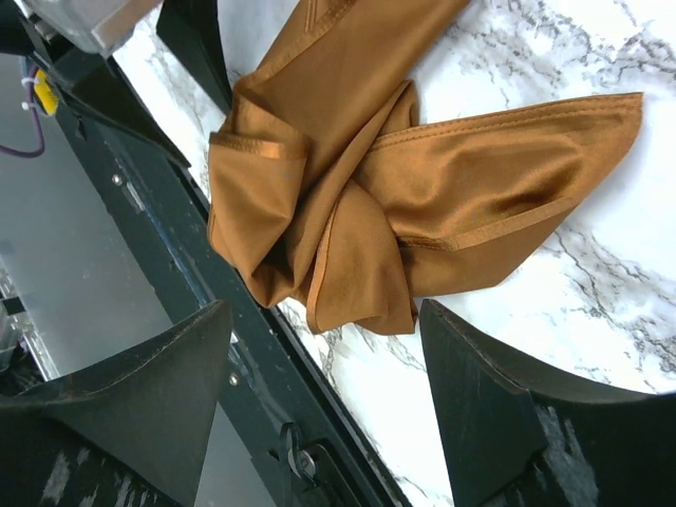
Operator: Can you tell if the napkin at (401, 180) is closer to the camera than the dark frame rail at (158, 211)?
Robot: yes
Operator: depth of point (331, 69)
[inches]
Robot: about 9.3 in
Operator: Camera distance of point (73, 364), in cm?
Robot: about 62.5 cm
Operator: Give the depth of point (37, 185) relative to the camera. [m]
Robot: about 0.556 m
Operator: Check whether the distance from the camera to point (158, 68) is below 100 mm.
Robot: no
